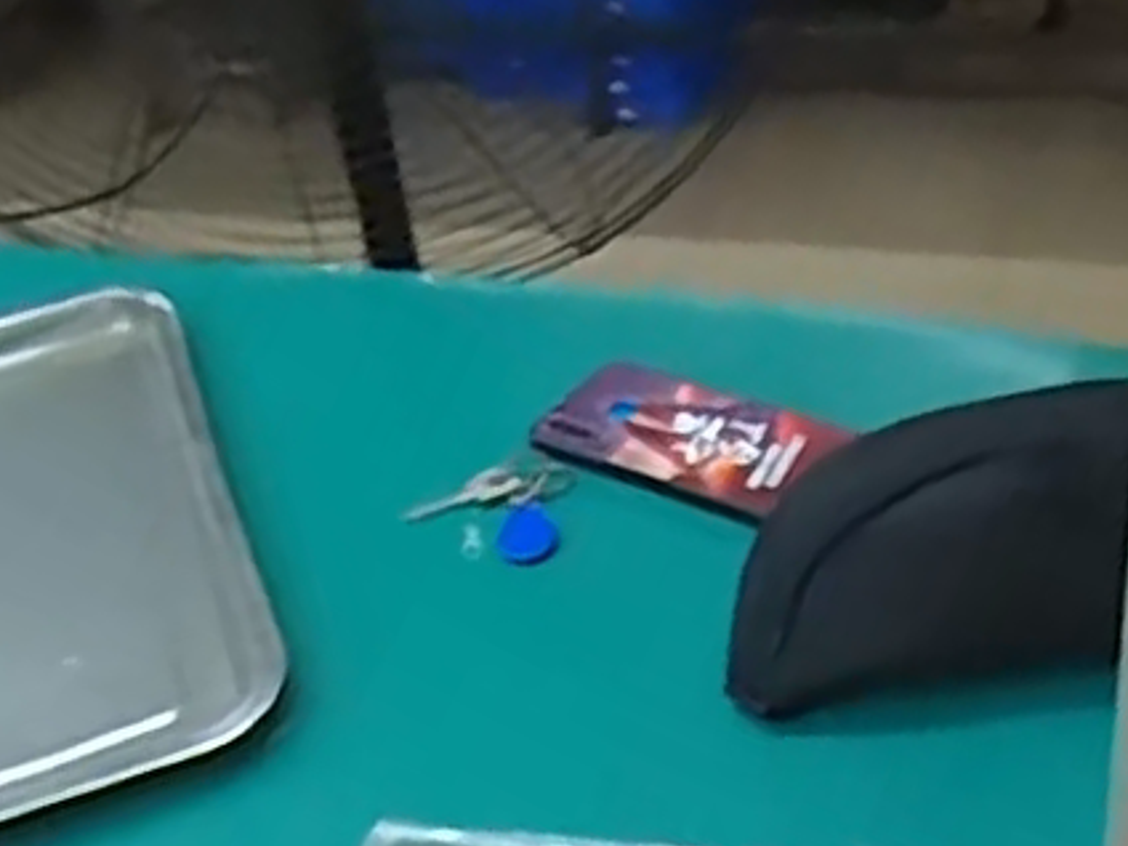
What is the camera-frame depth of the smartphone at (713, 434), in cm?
74.1
